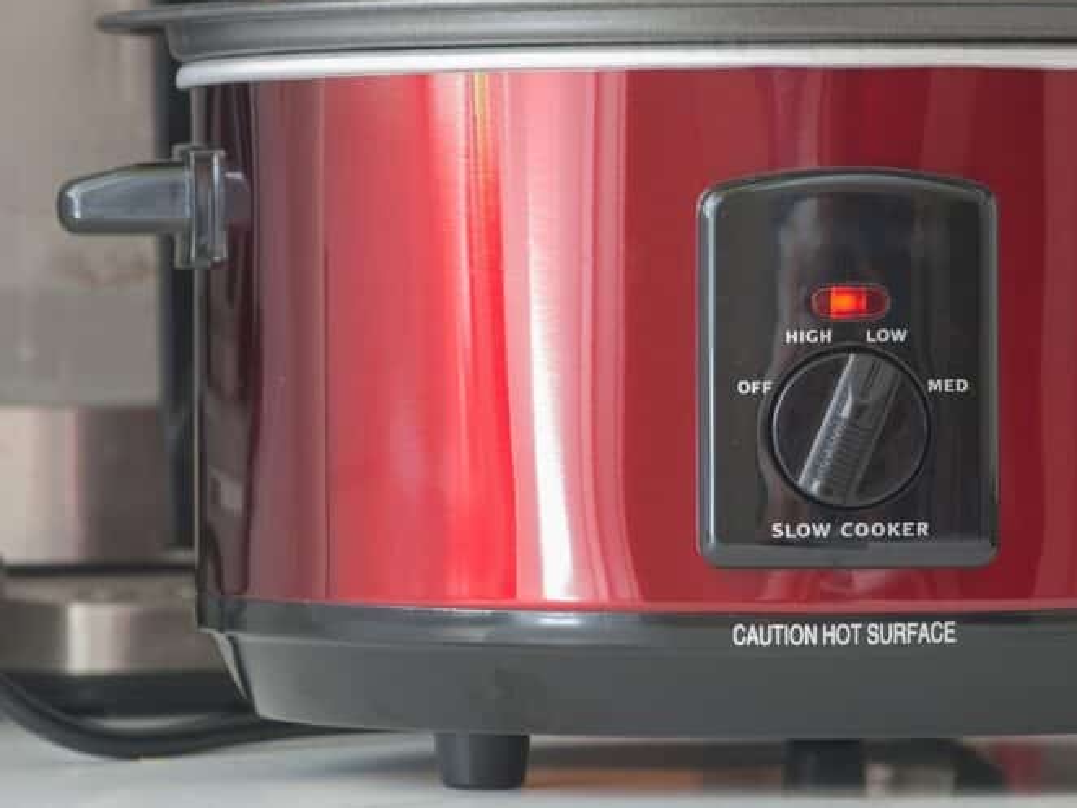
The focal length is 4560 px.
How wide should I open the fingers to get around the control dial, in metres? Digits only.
0.042
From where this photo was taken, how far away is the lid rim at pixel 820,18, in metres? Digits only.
1.187
